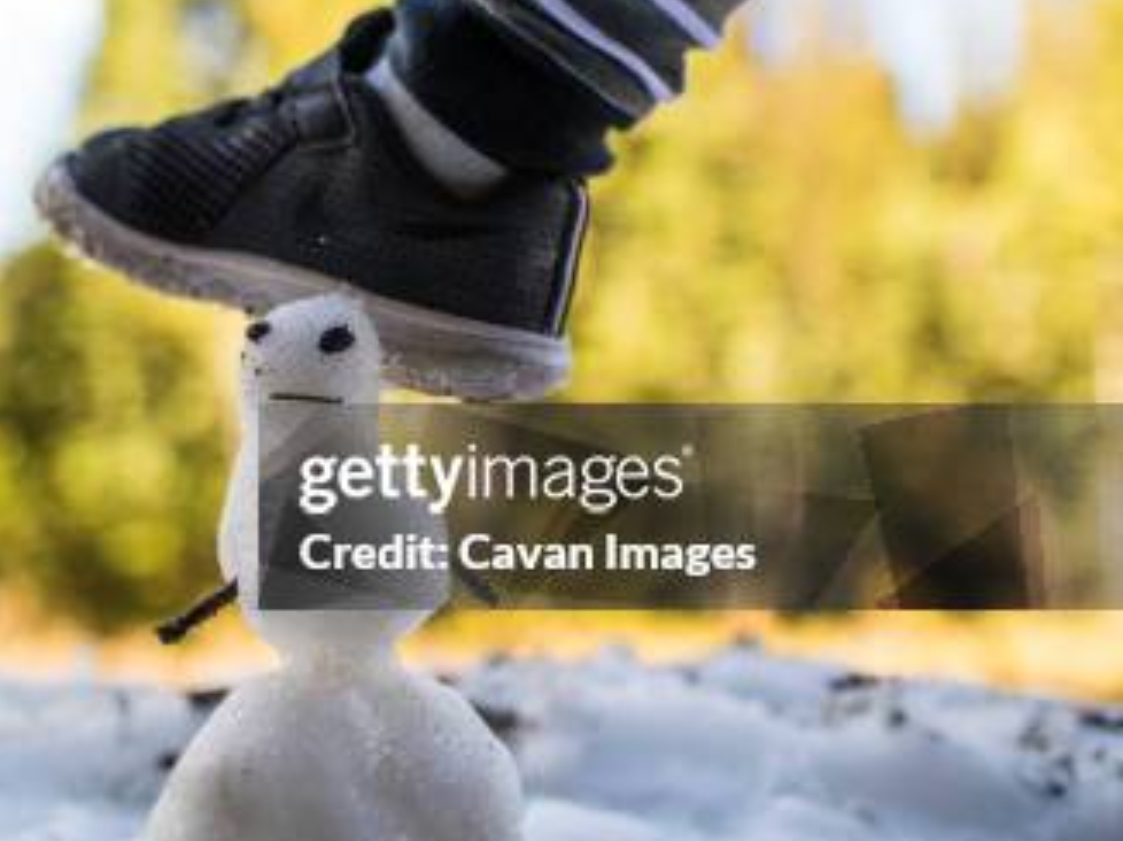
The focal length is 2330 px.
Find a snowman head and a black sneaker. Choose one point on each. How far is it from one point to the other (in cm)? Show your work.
Snowman head: at (311, 353), depth ≈ 63.3 cm
Black sneaker: at (332, 225), depth ≈ 80.5 cm
Gap across the image ≈ 2.9 cm
Depth gap = 80.5 - 63.3 = 17.2 cm
Straight-line distance = √(gap across the image² + depth gap²) = √(2.9² + 17.2²) = 17.4 cm
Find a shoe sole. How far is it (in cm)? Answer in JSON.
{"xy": [277, 280], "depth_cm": 81.3}
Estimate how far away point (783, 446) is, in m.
0.715
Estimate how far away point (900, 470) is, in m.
0.730
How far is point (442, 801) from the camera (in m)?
0.586
